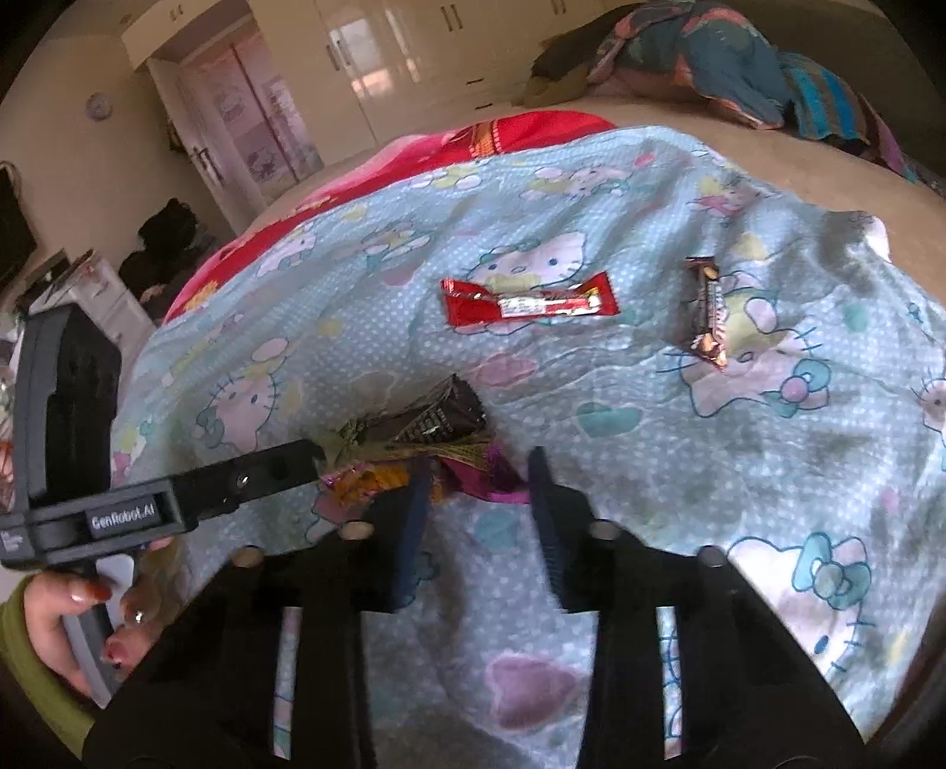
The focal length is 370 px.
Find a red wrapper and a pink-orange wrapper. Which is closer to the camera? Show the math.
Red wrapper: pixel (527, 302), depth ≈ 21.8 cm
Pink-orange wrapper: pixel (462, 474), depth ≈ 12.2 cm
Comparison: 12.2 < 21.8
Closer: pink-orange wrapper
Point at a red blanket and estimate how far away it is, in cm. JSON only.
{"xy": [503, 133], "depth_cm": 49.3}
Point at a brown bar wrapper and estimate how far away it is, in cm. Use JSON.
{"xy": [707, 314], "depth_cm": 17.3}
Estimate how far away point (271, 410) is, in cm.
22.6
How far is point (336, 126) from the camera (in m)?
1.93
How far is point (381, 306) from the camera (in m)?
0.25
